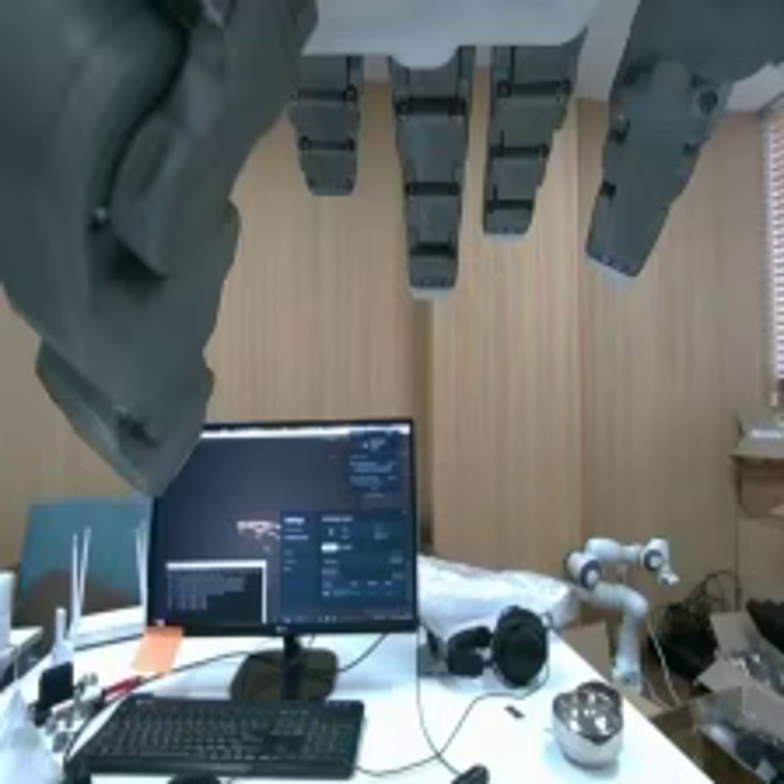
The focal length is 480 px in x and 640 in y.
**Question:** what depth is the monitor at
Round it.
**Answer:** 99 centimetres

**Question:** What is the length of the monitor at its widest or tallest, whichever is longer? Round it.
**Answer:** 54 centimetres

